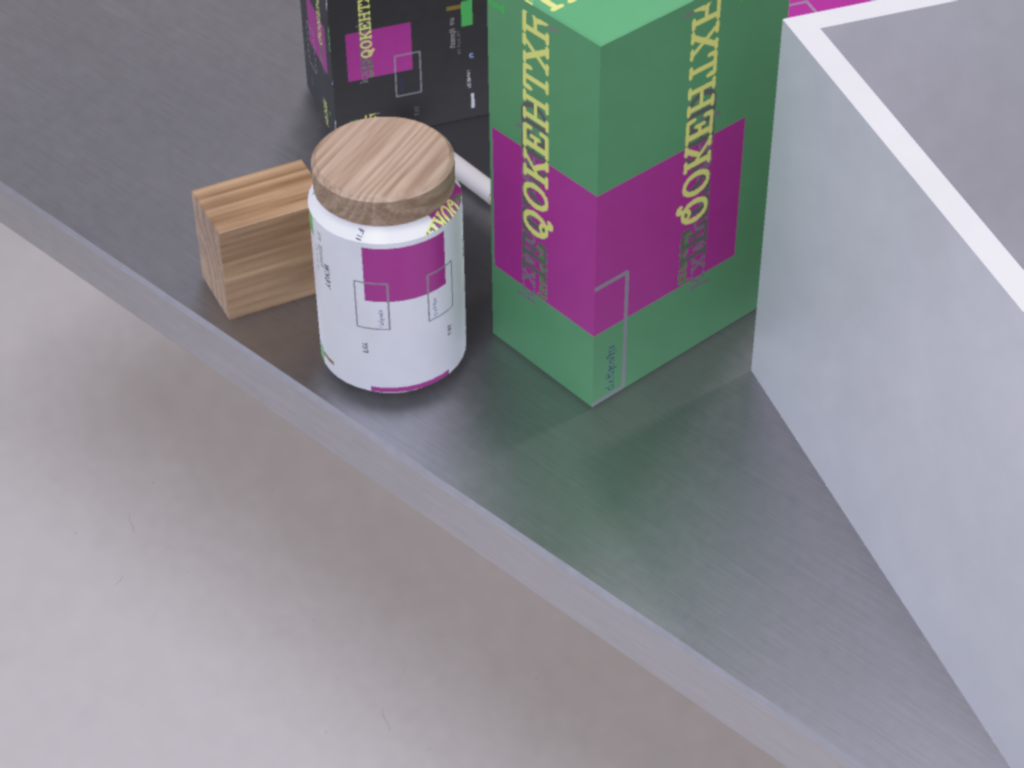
Guess how far the jar located at x=388, y=254 is from the lens. Report lengths in millimetres. Reply in plain English. The range from the camera to the jar located at x=388, y=254 is 821 mm.
Which of the point at x=787, y=515 or the point at x=299, y=119 is the shorter distance from the camera? Reply in plain English. In this photo, of the point at x=787, y=515 and the point at x=299, y=119, the one closer to the camera is the point at x=787, y=515.
Tell me if the block located at x=256, y=238 is farther away than the point at x=985, y=488. (Y/N) Y
